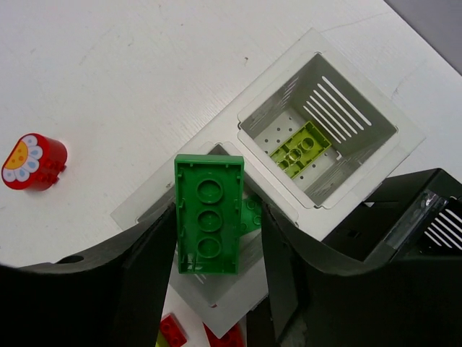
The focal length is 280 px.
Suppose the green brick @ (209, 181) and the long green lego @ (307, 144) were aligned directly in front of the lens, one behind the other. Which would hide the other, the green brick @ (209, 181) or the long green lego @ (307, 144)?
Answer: the green brick
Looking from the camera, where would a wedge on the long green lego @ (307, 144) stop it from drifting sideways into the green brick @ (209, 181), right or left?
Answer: left
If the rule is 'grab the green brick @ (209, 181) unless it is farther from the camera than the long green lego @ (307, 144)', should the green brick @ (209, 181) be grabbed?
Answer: yes
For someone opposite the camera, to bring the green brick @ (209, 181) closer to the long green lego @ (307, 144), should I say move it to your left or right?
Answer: left
